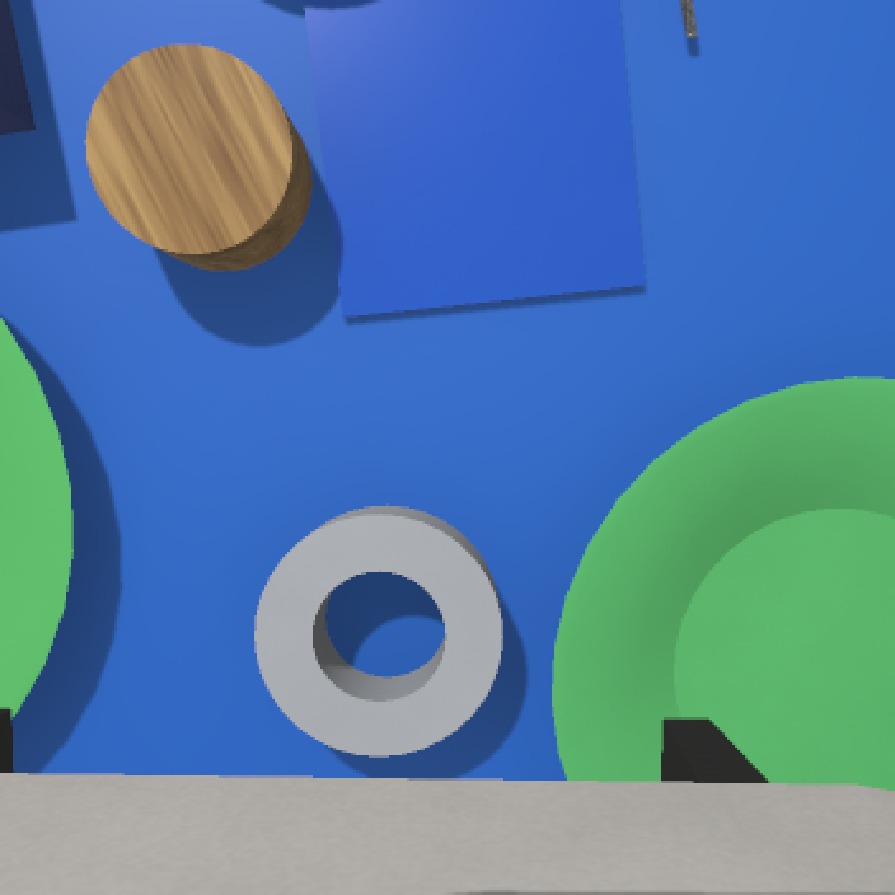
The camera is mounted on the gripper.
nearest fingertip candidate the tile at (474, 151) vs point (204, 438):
point (204, 438)
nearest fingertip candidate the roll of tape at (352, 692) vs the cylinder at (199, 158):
the roll of tape
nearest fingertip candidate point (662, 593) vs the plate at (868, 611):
point (662, 593)
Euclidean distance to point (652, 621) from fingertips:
100 mm
